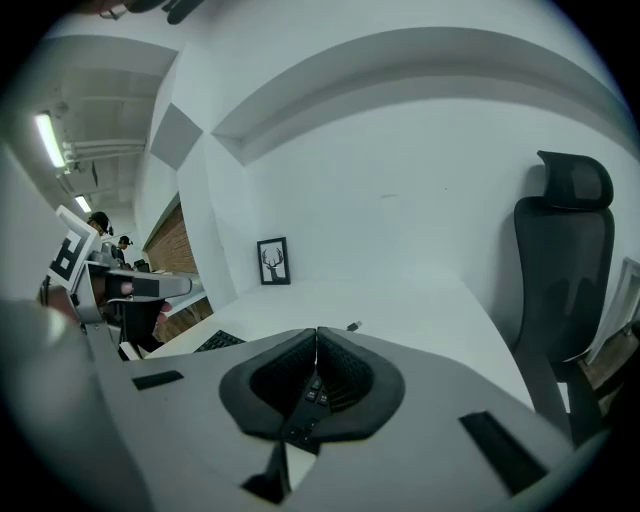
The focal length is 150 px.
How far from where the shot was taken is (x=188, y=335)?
0.34 metres

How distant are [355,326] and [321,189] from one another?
444 millimetres

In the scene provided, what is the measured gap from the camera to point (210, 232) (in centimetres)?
55.8

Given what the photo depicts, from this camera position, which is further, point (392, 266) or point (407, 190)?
point (392, 266)

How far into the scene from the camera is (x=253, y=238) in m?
0.67

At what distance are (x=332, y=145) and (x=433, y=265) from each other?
0.52 metres

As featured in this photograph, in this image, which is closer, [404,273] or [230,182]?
[404,273]

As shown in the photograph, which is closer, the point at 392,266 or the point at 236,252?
the point at 392,266

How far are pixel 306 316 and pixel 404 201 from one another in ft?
1.46

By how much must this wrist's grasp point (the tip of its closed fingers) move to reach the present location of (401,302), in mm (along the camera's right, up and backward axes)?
(225, -81, -261)

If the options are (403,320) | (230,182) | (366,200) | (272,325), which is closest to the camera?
(403,320)

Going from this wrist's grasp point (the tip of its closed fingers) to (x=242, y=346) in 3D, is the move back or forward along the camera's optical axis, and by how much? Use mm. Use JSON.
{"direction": "back", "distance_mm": 35}

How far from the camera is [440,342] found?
217 millimetres

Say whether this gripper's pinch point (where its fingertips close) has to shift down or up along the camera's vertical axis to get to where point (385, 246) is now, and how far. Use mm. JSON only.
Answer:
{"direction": "up", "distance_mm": 73}

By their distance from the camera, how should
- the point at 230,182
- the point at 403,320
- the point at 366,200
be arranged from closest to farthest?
the point at 403,320 < the point at 366,200 < the point at 230,182

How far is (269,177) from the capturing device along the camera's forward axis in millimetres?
586

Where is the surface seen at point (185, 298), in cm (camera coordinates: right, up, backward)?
(-81.7, -27.9, -71.7)

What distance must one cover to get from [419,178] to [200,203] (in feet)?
2.76

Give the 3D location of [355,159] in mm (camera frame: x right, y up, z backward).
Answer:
(114, 302, -439)

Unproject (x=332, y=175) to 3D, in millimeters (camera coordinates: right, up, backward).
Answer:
(42, 263, -483)

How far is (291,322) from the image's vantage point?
1.235 feet

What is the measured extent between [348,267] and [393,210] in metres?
0.25

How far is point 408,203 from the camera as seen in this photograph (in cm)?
41.2

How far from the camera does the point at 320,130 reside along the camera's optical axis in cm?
45.2

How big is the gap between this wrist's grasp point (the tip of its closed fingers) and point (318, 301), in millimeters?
365

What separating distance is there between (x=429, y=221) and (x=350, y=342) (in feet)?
1.54

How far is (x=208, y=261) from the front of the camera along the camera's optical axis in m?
0.64
